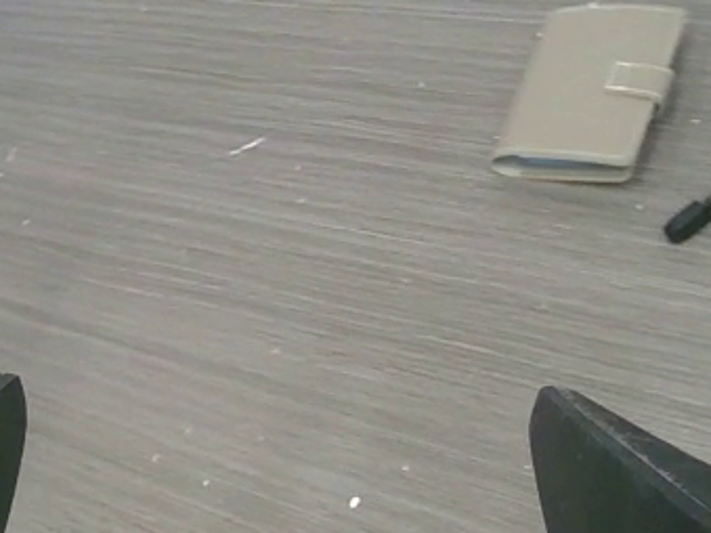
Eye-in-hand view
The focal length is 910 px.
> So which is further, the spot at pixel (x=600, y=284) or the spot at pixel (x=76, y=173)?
The spot at pixel (x=76, y=173) is farther.
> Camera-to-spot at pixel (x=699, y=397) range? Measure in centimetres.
It's about 41 centimeters away.
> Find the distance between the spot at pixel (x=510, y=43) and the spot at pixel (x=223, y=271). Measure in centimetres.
22 centimeters or so.
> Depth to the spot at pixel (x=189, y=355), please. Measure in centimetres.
It's roughly 50 centimeters from the lens.
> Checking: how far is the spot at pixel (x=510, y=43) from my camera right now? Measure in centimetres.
Estimated at 54 centimeters.
